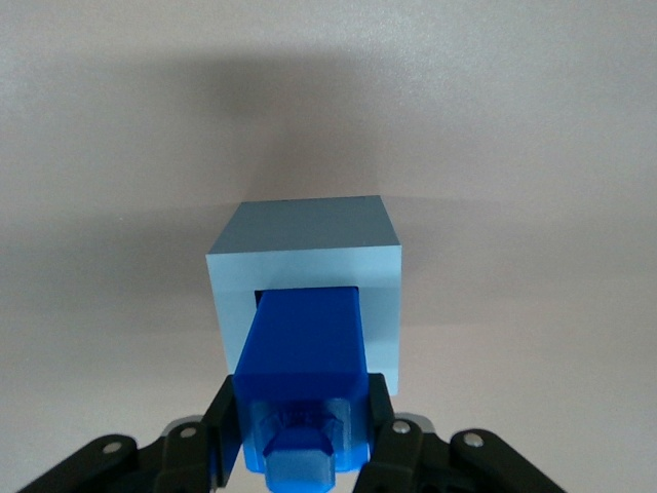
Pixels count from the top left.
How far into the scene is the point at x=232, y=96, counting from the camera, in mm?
Around 230 millimeters.
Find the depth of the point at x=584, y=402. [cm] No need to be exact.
Around 33 centimeters.
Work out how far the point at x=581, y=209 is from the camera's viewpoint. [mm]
Around 261 millimeters.
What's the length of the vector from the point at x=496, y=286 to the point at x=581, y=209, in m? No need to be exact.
Around 0.08 meters.
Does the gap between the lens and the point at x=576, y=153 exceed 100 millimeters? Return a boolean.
True
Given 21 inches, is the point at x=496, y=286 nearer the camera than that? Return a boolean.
True
